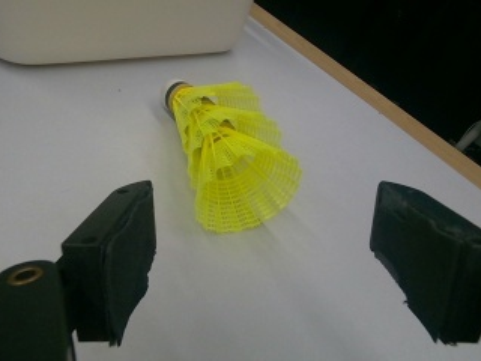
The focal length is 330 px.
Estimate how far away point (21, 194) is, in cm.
18.1
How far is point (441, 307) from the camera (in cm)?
7.2
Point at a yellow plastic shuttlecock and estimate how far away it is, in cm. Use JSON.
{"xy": [244, 173], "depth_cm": 21.5}
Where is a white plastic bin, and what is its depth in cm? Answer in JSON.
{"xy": [33, 32], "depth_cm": 23.4}
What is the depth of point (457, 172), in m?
0.336
